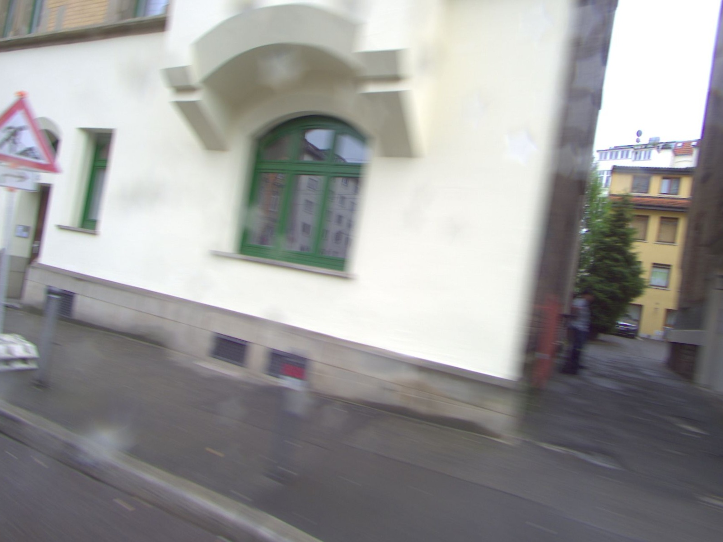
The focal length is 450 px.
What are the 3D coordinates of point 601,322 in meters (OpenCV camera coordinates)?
(10.34, 2.14, 18.94)

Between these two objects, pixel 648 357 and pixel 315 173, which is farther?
pixel 648 357

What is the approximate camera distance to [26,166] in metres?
4.98

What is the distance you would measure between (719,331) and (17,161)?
1254cm

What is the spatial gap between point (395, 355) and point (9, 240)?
338 inches

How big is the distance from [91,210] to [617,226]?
19965mm

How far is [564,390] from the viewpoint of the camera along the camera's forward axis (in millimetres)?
6847

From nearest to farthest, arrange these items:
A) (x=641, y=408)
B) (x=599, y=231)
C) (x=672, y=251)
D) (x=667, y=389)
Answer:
(x=641, y=408), (x=667, y=389), (x=599, y=231), (x=672, y=251)

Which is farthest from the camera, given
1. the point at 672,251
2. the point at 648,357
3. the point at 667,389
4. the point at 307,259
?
the point at 672,251

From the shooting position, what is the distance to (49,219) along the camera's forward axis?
8.33m

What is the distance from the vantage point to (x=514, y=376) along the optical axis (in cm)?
464

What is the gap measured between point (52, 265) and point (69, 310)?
118cm

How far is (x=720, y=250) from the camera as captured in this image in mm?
9407

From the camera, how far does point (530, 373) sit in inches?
212

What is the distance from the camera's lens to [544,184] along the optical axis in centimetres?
458

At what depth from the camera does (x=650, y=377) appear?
1055 cm

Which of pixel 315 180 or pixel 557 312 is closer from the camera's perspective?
pixel 315 180

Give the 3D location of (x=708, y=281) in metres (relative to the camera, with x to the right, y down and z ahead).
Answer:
(8.26, 0.25, 10.41)

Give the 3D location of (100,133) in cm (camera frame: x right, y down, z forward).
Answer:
(-469, -238, 819)

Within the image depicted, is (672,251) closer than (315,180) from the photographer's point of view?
No

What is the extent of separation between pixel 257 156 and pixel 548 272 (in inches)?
182

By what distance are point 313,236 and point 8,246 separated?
6815 millimetres

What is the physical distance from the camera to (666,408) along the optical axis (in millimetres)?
6822
